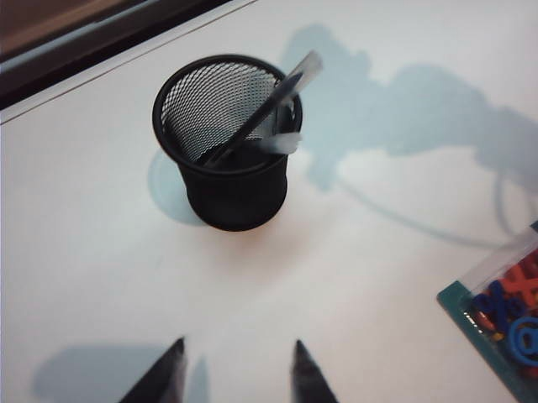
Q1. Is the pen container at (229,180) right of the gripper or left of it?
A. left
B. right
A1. A

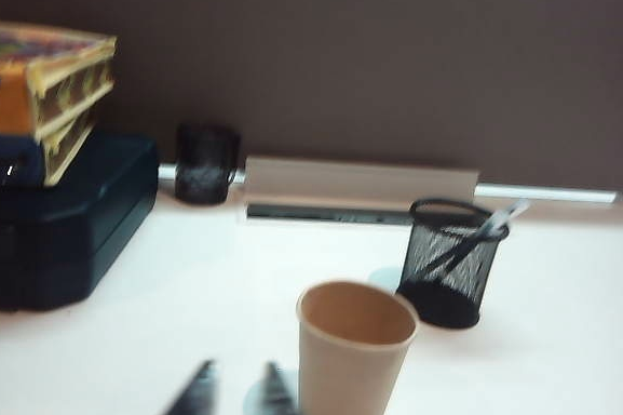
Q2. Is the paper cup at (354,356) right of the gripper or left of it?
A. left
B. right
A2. B

